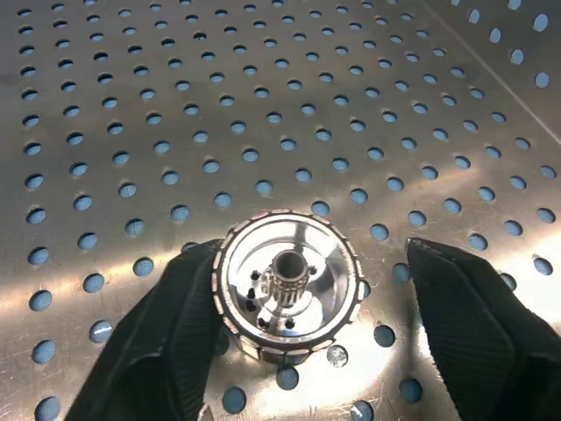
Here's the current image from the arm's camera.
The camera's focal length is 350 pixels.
**Question:** Need the farther of the spot at (216, 398) and the spot at (273, 28) from the camera.
Options: the spot at (273, 28) | the spot at (216, 398)
**Answer:** the spot at (273, 28)

**Question:** How far from the camera would you say the spot at (271, 172) is?
Options: 3.1 centimetres | 13.2 centimetres | 1.5 centimetres | 6.4 centimetres
**Answer:** 13.2 centimetres

**Question:** Looking at this photo, what's the depth of the spot at (111, 41)?
Options: 16.9 centimetres | 8.6 centimetres
**Answer:** 16.9 centimetres

**Question:** If you stretched a string from the spot at (514, 333) straight to the spot at (111, 41), how long would it be?
Options: 32.8 centimetres | 19.4 centimetres
**Answer:** 19.4 centimetres

